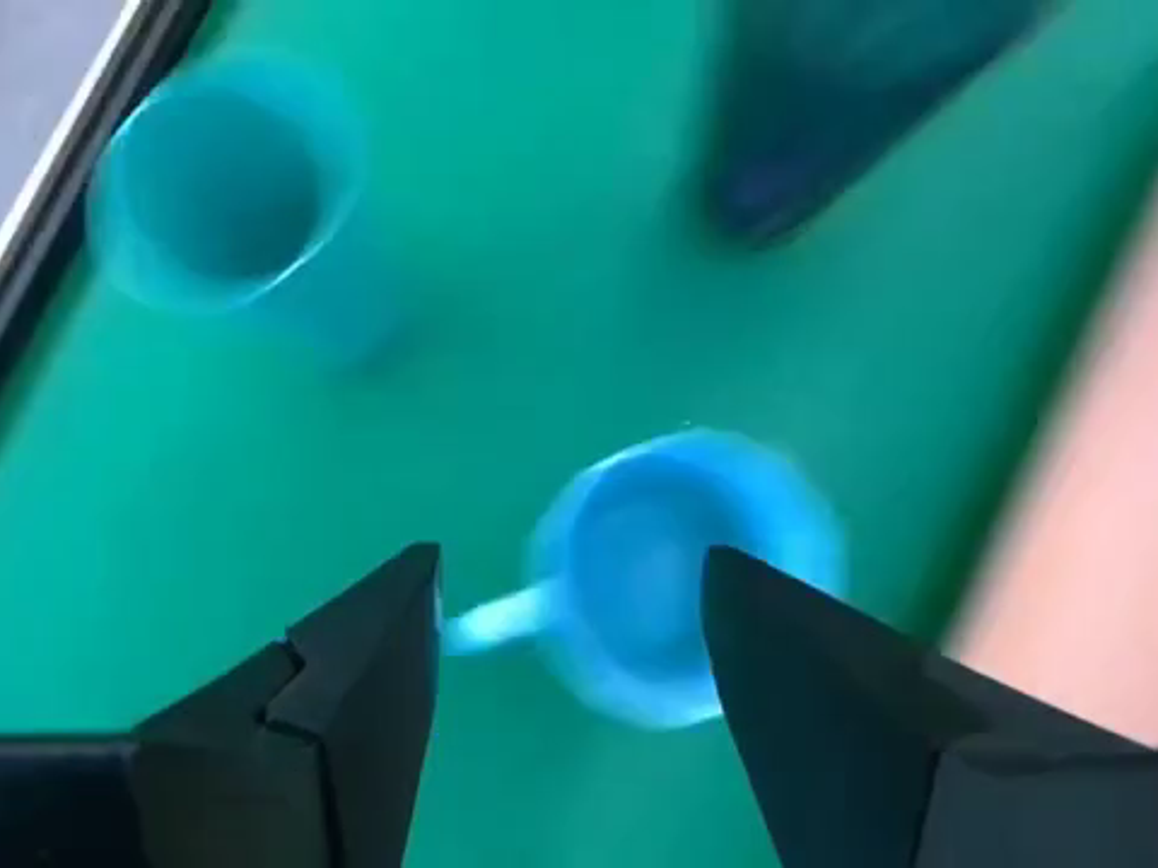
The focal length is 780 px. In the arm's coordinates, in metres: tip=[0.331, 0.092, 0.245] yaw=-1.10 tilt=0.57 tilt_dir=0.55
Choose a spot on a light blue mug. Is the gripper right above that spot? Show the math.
Light blue mug: at (606, 623)
Where the gripper would land: (556, 603)
Offset right in the picture ≈ 0.016 m
Offset up in the picture ≈ -0.008 m
Picture right, in the arm's axes = (cos(yaw), sin(yaw)) = (cos(-1.10), sin(-1.10)) = (0.454, -0.891)
Picture up, in the arm's axes = (-sin(yaw), cos(yaw)) = (0.891, 0.454)
Move = offset right × picture right + offset up × picture up = 0.016 × (0.454, -0.891) + (-0.008) × (0.891, 0.454) = (0.000, -0.018) m
Target = tip + move = (0.331, 0.092) + (0.000, -0.018) = (0.331, 0.074) m
Length of the move = √(0.000² + (-0.018)²) = 0.018 m
Lined up (within 0.02 m)? 0.018 < 0.02, so yes
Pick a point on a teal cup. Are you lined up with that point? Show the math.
Teal cup: at (225, 189)
Where the gripper would land: (556, 603)
Offset right in the picture ≈ -0.113 m
Offset up in the picture ≈ 0.139 m
Picture right, in the arm's axes = (cos(yaw), sin(yaw)) = (cos(-1.10), sin(-1.10)) = (0.454, -0.891)
Picture up, in the arm's axes = (-sin(yaw), cos(yaw)) = (0.891, 0.454)
Move = offset right × picture right + offset up × picture up = -0.113 × (0.454, -0.891) + 0.139 × (0.891, 0.454) = (0.073, 0.164) m
Target = tip + move = (0.331, 0.092) + (0.073, 0.164) = (0.404, 0.256) m
Length of the move = √(0.073² + 0.164²) = 0.180 m
Lined up (within 0.02 m)? 0.180 ≥ 0.02, so no
